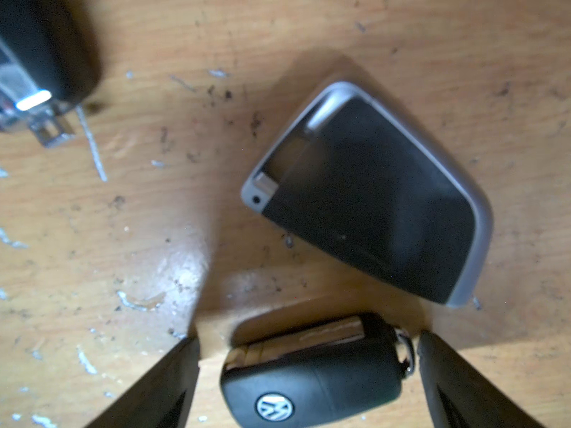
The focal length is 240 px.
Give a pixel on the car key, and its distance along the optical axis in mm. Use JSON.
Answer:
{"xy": [312, 385], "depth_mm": 81}

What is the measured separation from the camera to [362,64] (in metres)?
0.06

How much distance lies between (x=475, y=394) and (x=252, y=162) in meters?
0.09

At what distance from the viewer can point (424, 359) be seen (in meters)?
0.09

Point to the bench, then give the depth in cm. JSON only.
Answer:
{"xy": [68, 241], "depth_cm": 8.5}

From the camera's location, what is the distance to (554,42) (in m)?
0.06

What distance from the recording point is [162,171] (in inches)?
2.95

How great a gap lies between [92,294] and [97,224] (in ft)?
0.09

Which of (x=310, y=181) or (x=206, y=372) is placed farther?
(x=206, y=372)

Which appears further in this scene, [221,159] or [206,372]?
[206,372]

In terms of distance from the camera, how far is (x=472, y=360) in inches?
3.63

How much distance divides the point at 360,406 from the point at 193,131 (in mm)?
101

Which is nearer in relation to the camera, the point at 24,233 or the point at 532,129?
the point at 532,129

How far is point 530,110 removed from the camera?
6.1cm

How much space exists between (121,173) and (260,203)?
46mm

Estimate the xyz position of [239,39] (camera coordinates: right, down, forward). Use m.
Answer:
(-0.011, -0.042, 0.062)

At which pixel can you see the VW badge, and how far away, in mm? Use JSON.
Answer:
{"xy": [274, 406], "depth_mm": 85}

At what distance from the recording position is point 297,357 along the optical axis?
0.265ft

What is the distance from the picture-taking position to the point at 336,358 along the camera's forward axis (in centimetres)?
7.9

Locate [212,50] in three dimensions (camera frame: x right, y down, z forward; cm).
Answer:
(-1.8, -3.9, 6.3)
